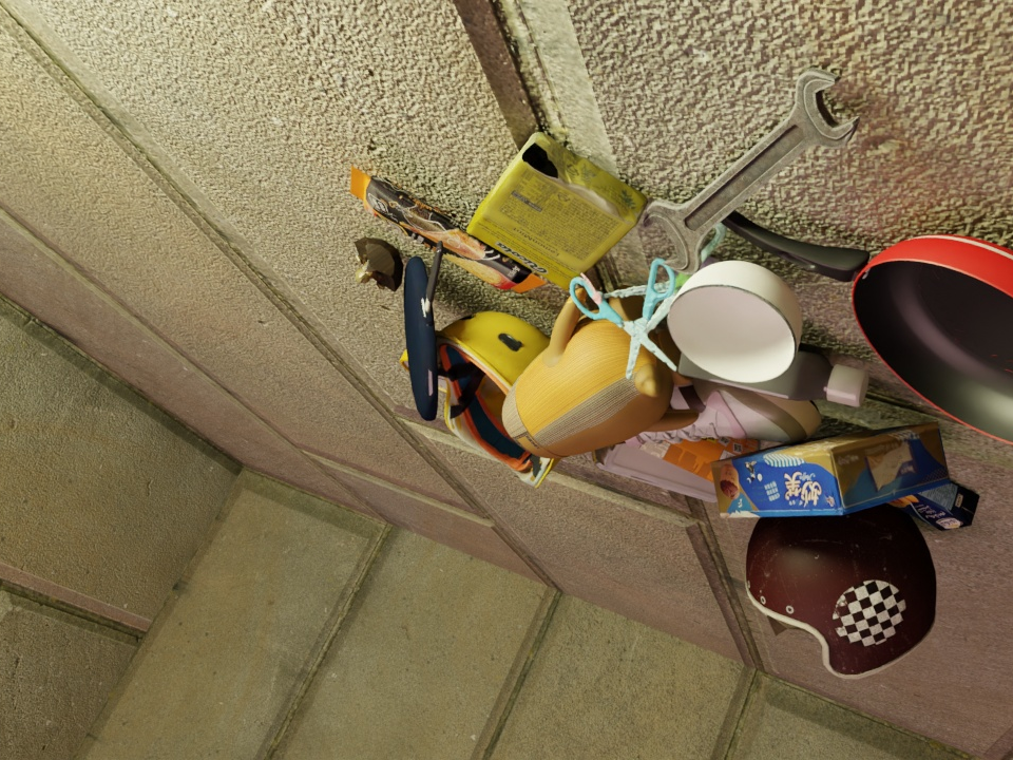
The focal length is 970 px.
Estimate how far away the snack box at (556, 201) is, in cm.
89.6
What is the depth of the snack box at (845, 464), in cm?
104.2
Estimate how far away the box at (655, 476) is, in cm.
133.7
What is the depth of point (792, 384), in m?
0.930
